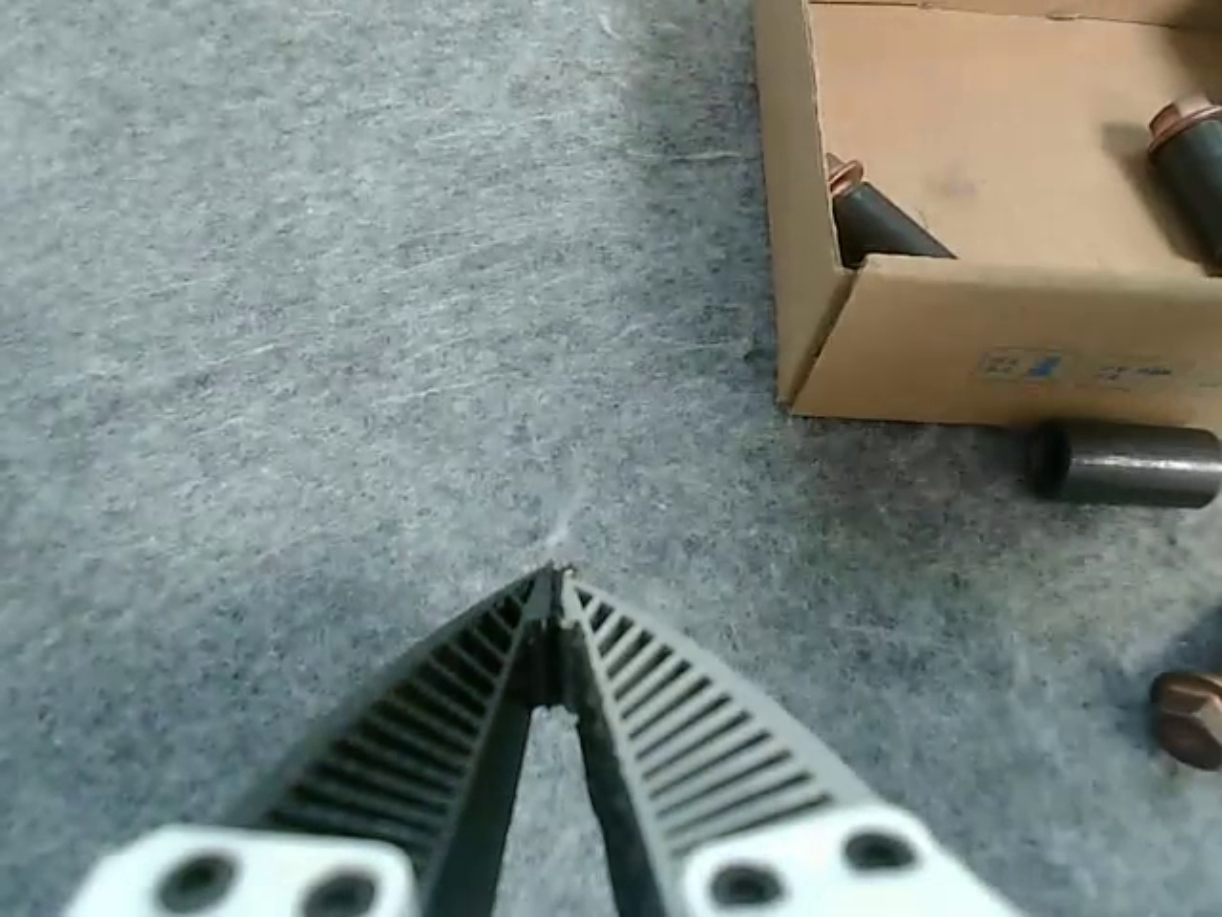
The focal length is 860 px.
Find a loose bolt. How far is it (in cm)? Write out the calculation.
Location: (1188, 719)
Edge pixels: (1185, 671), (1185, 763)
Size in the image = 763 - 671 = 92 px
Actual size ~ 1.7 cm
Depth = focal length * actual size / size in the image = 860 * 1.7 / 92 = 15.9 cm
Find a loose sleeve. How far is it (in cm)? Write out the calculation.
Location: (1121, 465)
Edge pixels: (1123, 504), (1127, 424)
Size in the image = sqrt((1127 - 1123)**2 + (504 - 424)**2) = 80 px
Actual size ~ 1.7 cm
Depth = focal length * actual size / size in the image = 860 * 1.7 / 80 = 18.3 cm
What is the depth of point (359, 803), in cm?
8.4
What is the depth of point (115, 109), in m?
0.237
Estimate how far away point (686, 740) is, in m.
0.093
